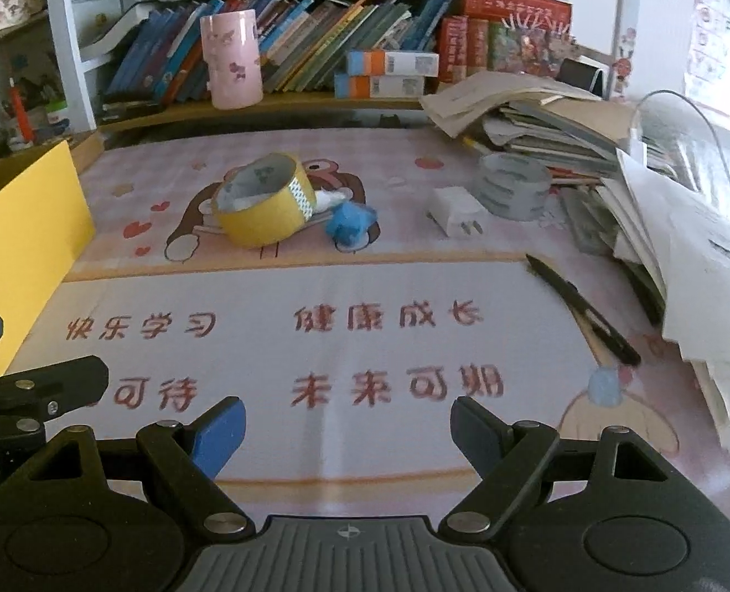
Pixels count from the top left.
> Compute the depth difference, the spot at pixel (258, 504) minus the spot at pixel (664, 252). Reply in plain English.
I'd say -9.7 centimeters.
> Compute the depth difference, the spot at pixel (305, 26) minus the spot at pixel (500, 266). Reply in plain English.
I'd say 22.6 centimeters.
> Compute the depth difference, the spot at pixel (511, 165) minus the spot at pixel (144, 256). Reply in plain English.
I'd say 7.6 centimeters.
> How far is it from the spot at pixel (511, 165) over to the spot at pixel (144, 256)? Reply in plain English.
Looks like 39.0 centimeters.
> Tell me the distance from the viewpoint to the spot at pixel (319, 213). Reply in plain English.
39.6 centimeters from the camera.
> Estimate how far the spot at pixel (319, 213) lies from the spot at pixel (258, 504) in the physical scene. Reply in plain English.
I'd say 28.1 centimeters.
